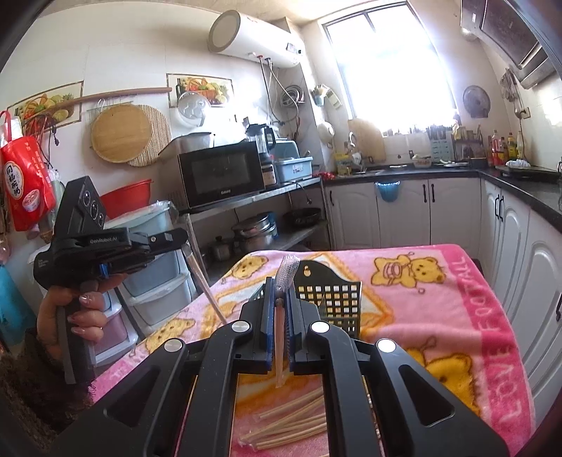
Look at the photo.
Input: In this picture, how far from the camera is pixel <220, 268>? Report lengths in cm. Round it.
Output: 117cm.
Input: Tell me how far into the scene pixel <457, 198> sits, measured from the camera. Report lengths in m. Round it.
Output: 1.06m.
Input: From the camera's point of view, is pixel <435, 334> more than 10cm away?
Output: Yes.
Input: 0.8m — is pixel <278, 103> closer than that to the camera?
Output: No.
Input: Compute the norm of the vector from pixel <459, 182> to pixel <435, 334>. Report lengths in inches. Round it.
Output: 51in.
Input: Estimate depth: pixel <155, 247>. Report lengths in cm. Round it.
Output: 18cm.
